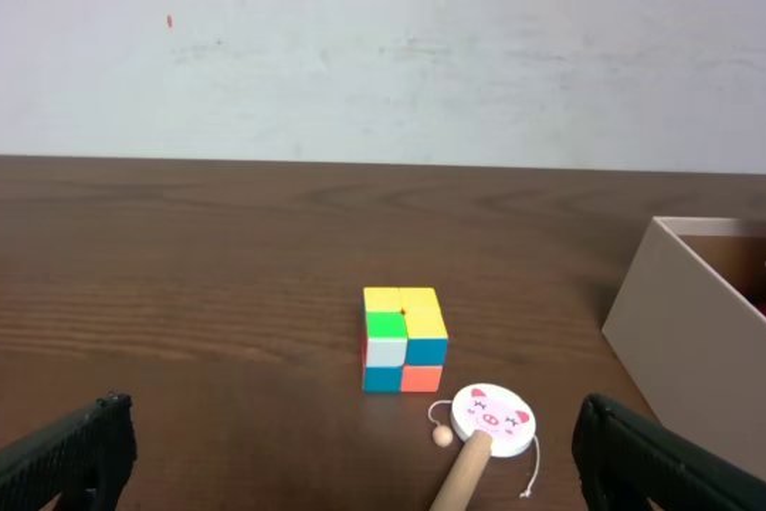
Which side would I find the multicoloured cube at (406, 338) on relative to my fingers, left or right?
Right.
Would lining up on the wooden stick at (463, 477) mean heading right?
Yes.
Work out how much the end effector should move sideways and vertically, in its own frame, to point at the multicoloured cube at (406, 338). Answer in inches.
Right: 1.4 in and down: 3.7 in.
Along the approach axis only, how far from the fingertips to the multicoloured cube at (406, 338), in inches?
6.2 in.
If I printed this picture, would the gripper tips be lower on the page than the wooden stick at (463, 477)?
No.
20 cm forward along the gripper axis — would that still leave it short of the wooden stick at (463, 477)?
No.
